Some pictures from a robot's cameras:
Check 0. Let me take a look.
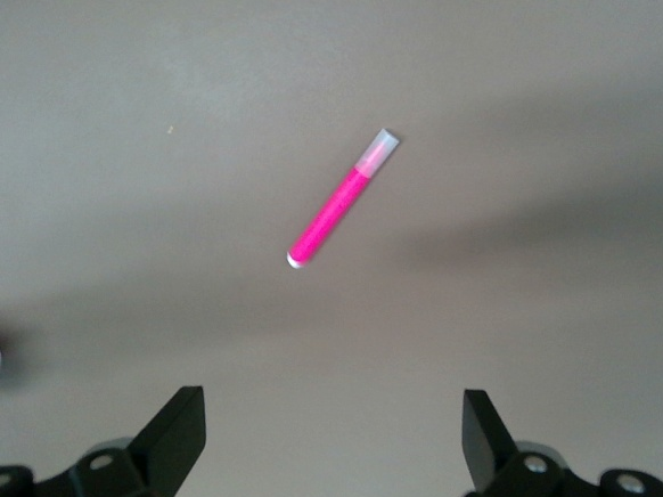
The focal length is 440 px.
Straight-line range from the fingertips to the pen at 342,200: 8.2 inches.
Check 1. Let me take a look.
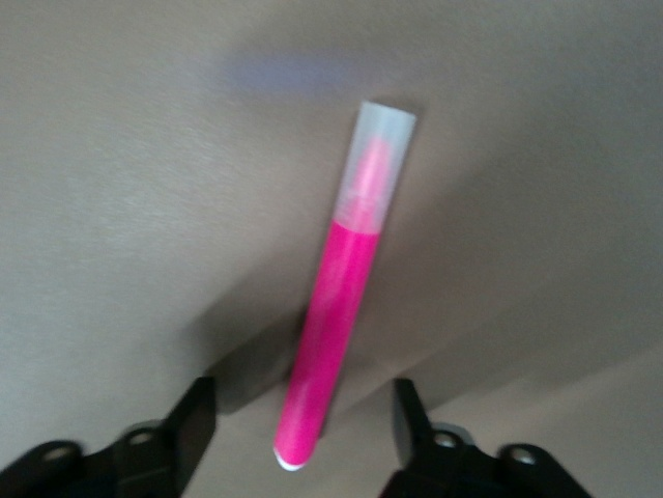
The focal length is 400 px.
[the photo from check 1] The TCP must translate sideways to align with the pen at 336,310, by 0.4 inches right.
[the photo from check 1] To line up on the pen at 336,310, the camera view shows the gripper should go up.
